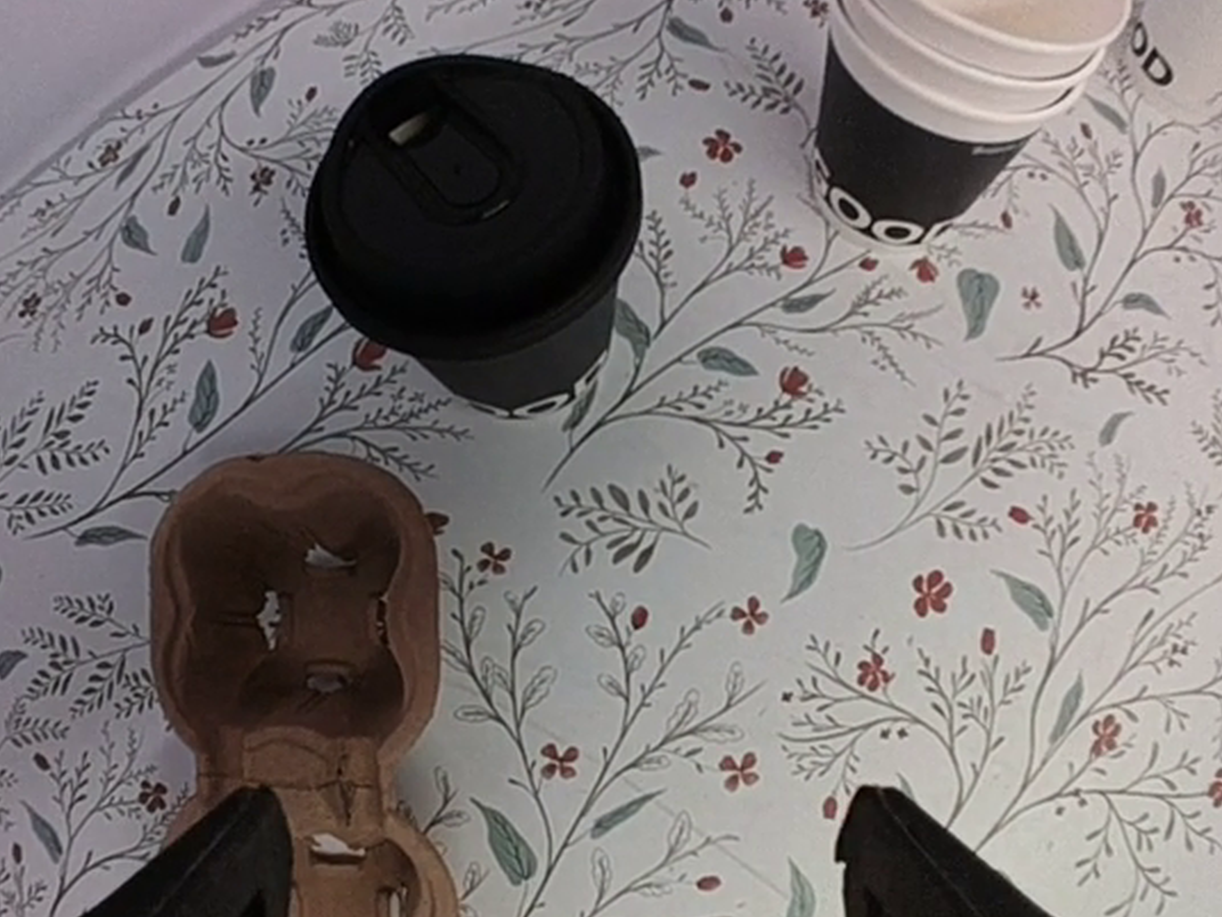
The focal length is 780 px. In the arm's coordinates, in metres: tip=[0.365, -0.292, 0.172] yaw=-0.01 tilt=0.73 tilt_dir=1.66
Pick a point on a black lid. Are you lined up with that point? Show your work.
Black lid: pixel (475, 190)
Spot straight below the gripper: (610, 729)
Error right in the picture ≈ -0.027 m
Error up in the picture ≈ 0.133 m
Picture right, in the arm's axes = (cos(yaw), sin(yaw)) = (cos(-0.01), sin(-0.01)) = (1.000, -0.010)
Picture up, in the arm's axes = (-sin(yaw), cos(yaw)) = (0.010, 1.000)
Move = error right × picture right + error up × picture up = -0.027 × (1.000, -0.010) + 0.133 × (0.010, 1.000) = (-0.026, 0.133) m
New position = tip + move = (0.365, -0.292) + (-0.026, 0.133) = (0.339, -0.159) m
Distance to move = √((-0.026)² + 0.133²) = 0.136 m
Lined up (within 0.02 m)? 0.136 ≥ 0.02, so no
